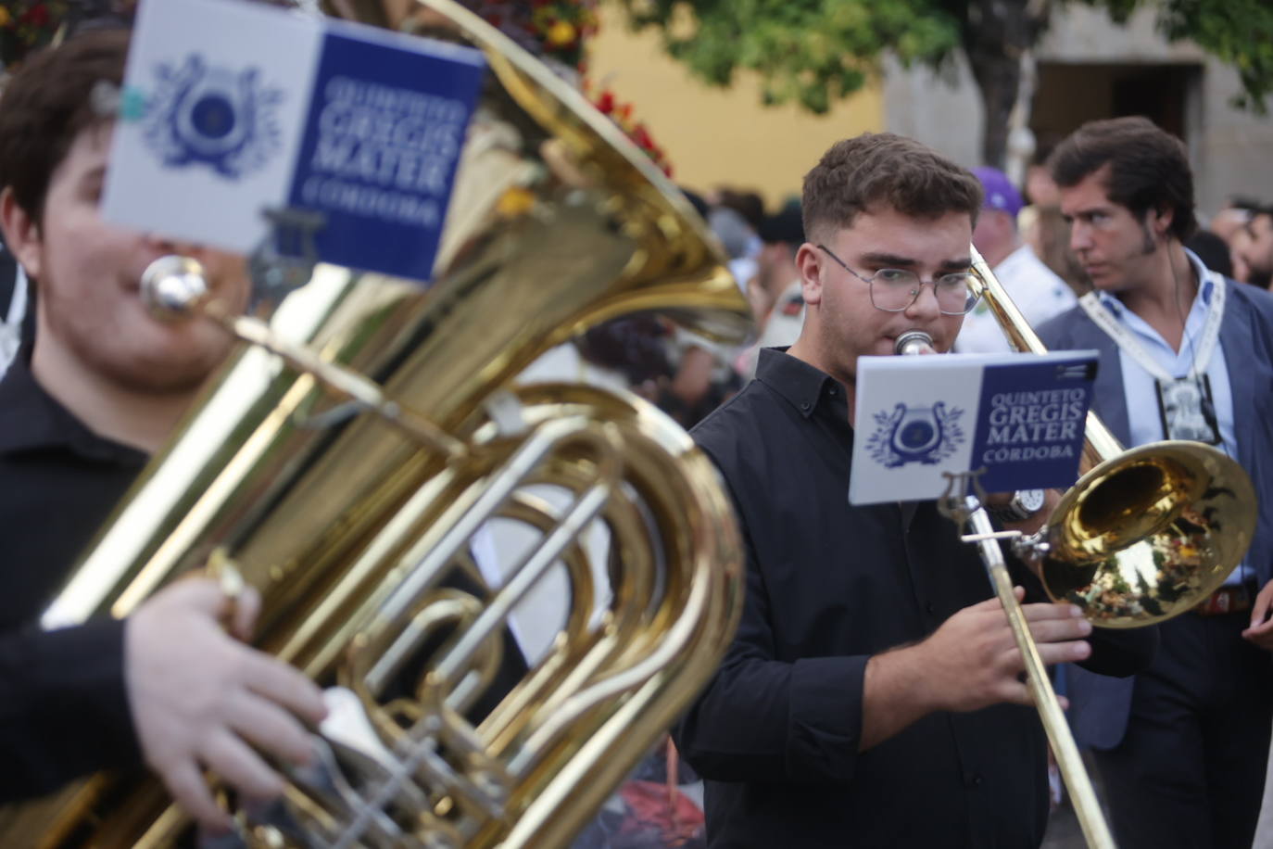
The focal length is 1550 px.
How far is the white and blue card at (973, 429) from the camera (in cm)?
205.5
